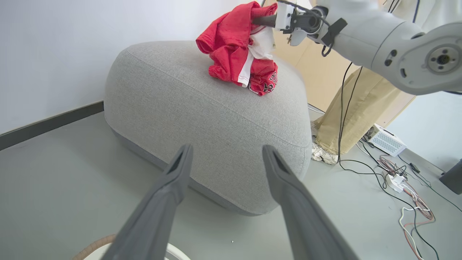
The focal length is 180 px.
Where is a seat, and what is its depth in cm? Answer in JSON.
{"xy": [202, 108], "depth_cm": 40.0}
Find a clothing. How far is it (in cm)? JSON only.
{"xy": [231, 40], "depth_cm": 37.3}
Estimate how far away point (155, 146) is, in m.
0.484
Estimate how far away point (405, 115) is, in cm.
205.2
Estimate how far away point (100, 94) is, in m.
0.667
